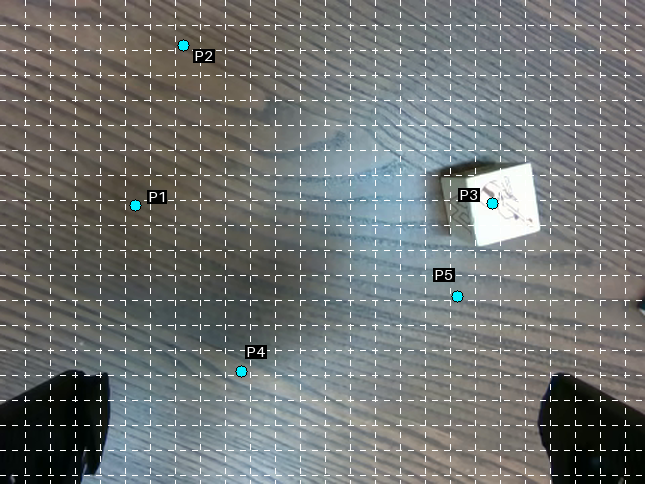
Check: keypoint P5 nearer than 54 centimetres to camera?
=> yes
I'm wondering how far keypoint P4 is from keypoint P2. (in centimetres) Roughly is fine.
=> about 16 centimetres
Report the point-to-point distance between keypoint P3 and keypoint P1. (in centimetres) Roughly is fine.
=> about 16 centimetres
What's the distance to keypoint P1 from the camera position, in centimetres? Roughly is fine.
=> about 20 centimetres
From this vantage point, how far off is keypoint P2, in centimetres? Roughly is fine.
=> about 19 centimetres
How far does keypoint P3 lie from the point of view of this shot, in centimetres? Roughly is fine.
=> about 19 centimetres
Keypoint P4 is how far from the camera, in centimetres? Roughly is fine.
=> about 22 centimetres
